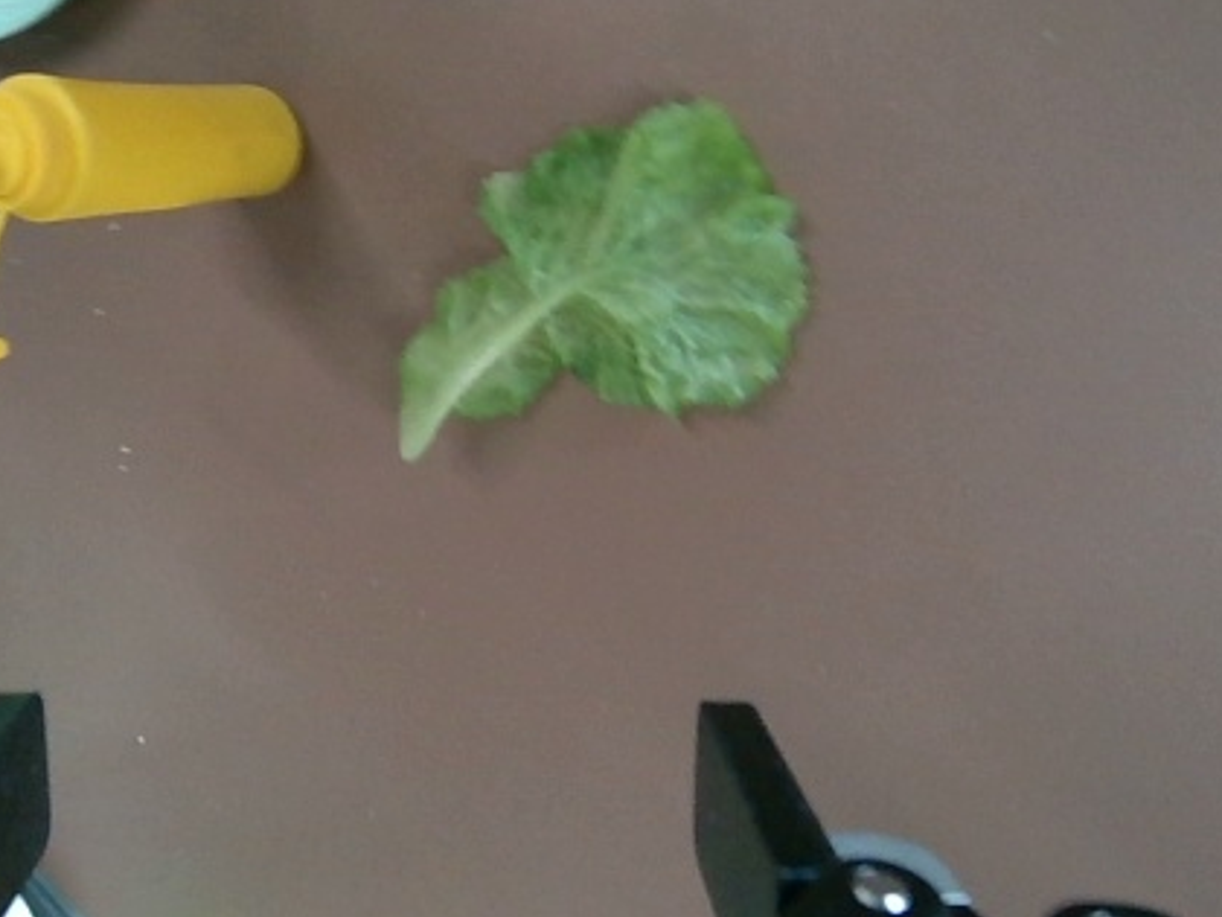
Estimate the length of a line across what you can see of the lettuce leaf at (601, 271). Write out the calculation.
Physical size ≈ 13.8 cm
Endpoints: (437, 298), (802, 239)
Size in the image = sqrt((802 - 437)^2 + (298 - 239)^2) = 370 px
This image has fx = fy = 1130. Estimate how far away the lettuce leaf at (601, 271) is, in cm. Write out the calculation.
Distance from the camera = focal length * physical size / size in the image = 1130 * 13.8 / 370 = 42.1 cm
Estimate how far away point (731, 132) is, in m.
0.40
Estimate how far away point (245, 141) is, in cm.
43.8
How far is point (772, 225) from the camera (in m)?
0.39
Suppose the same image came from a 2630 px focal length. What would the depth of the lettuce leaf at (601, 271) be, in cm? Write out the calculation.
Distance from the camera = focal length * physical size / size in the image = 2630 * 13.8 / 370 = 98.1 cm
